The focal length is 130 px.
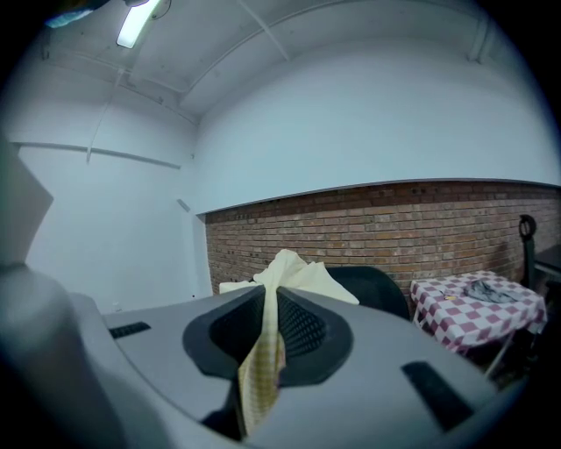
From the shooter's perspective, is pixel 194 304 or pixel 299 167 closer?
pixel 194 304

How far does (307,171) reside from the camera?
0.875 meters

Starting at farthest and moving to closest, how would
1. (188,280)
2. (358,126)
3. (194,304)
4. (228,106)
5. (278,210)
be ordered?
1. (188,280)
2. (228,106)
3. (278,210)
4. (358,126)
5. (194,304)

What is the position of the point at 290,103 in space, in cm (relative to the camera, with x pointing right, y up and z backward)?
(15.2, 104.1, -89.5)

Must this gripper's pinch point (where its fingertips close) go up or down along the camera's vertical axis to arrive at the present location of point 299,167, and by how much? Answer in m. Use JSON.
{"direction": "up", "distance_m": 0.469}

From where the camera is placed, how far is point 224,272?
1.559 meters

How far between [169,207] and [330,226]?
1786 mm

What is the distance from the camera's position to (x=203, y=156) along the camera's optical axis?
153.5 cm

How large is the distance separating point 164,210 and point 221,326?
1.840 m

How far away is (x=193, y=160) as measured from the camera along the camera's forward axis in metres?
1.654

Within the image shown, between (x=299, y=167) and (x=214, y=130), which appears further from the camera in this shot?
(x=214, y=130)

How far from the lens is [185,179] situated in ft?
5.163

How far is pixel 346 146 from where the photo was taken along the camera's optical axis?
2.378 feet

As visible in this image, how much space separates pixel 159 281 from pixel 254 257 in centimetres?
123.5

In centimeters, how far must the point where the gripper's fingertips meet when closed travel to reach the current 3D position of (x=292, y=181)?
91.9

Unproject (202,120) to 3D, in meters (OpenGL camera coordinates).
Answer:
(-1.109, 1.636, -1.618)

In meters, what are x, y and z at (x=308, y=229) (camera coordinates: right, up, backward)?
(0.274, -0.036, -1.011)

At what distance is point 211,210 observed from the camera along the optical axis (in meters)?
1.454

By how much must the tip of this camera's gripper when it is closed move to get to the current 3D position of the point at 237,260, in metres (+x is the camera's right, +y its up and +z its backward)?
(-0.379, -0.339, -1.314)

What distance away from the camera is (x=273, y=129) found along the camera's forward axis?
3.266 ft

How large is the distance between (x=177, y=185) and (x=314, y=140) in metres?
1.677

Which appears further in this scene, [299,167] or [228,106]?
[228,106]

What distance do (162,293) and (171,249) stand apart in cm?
56.7

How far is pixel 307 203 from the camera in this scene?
100.7cm

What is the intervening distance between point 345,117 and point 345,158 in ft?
1.056

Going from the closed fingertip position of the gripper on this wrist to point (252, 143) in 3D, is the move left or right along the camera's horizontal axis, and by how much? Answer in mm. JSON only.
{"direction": "left", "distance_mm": 177}

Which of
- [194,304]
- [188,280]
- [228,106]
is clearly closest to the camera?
[194,304]
